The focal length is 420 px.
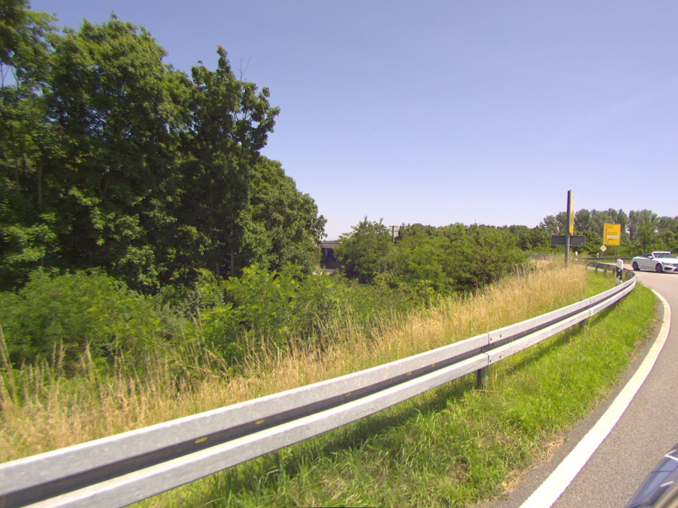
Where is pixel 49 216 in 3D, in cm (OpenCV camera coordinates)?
(-1570, -196, 2294)

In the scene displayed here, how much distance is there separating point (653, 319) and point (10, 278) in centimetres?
3063

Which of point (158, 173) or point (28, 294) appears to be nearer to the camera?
point (28, 294)

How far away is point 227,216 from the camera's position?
91.3ft

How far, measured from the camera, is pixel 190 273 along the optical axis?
31.1m

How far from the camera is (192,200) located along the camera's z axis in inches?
1140

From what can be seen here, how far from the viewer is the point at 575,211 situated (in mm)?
20534

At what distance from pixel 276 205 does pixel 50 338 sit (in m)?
18.0

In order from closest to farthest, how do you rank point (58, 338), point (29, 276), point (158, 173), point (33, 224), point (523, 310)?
point (523, 310)
point (58, 338)
point (29, 276)
point (33, 224)
point (158, 173)

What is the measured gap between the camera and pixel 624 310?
9310mm

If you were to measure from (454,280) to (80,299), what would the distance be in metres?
18.0

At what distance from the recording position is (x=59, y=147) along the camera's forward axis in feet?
73.1

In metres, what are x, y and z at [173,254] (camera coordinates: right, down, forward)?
(-14.41, 0.05, 36.77)

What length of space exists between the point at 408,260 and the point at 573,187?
10.3m

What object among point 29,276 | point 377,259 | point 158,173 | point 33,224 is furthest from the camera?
point 377,259

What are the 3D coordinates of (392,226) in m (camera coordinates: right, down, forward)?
(9.44, -4.64, 73.78)

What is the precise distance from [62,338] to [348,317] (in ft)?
46.3

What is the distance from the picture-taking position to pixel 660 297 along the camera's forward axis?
13.4 meters

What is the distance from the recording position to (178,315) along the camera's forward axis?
26.4 meters

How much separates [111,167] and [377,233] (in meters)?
43.8

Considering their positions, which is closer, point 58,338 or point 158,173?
point 58,338

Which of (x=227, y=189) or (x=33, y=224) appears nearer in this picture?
(x=33, y=224)

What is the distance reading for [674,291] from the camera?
1569cm
